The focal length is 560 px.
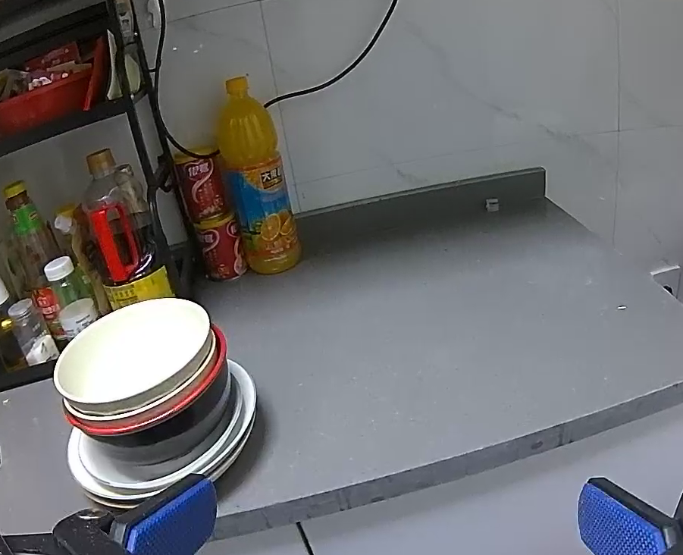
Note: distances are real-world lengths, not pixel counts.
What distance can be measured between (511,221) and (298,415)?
49.2cm

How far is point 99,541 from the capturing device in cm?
7.5

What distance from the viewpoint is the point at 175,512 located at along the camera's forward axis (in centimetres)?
10.7

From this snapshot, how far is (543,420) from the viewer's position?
1.585ft

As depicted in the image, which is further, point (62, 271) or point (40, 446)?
point (62, 271)

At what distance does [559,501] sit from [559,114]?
63.5 centimetres

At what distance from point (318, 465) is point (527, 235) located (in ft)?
1.629

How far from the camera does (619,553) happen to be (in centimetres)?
9.5

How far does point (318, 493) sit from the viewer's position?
0.458 metres

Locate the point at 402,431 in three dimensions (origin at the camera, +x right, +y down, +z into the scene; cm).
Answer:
(5.5, 14.1, 50.5)

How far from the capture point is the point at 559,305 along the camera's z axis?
636 mm

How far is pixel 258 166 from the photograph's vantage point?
74.6 cm

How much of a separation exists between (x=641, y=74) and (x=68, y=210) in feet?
3.099

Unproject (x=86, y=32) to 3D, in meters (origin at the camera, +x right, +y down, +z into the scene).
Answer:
(-0.354, -0.342, 0.671)

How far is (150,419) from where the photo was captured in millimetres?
415

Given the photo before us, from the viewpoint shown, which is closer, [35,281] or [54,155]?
[35,281]

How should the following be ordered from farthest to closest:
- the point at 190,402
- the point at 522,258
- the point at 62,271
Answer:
the point at 522,258 > the point at 62,271 > the point at 190,402

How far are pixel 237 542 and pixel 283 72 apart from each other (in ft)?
2.030

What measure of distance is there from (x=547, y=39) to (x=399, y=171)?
329 millimetres

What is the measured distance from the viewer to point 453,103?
84.4cm

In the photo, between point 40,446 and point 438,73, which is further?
point 438,73

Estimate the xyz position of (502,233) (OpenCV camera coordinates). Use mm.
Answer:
(240, -69, 822)

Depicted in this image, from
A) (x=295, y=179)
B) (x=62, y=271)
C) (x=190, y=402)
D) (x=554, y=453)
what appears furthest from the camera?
(x=295, y=179)
